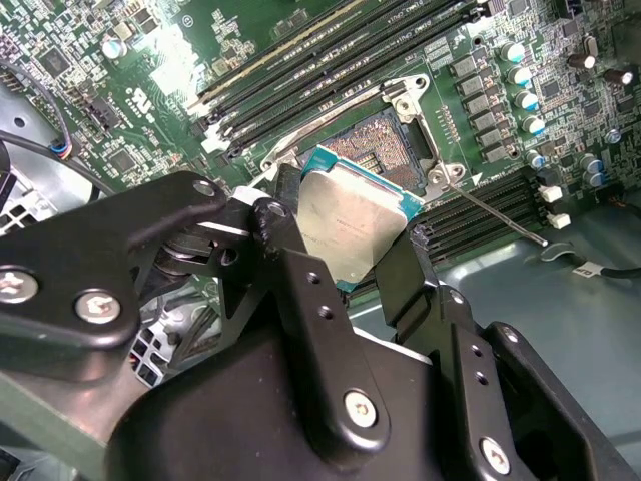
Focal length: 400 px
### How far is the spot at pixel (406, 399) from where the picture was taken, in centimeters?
8.0cm

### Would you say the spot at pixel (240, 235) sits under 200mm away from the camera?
Yes

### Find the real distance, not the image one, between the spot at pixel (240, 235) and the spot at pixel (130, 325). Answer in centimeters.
5.1cm

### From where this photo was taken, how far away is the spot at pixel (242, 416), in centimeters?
6.1cm

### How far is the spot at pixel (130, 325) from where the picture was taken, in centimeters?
6.2cm

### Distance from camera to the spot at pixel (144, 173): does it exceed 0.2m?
Yes

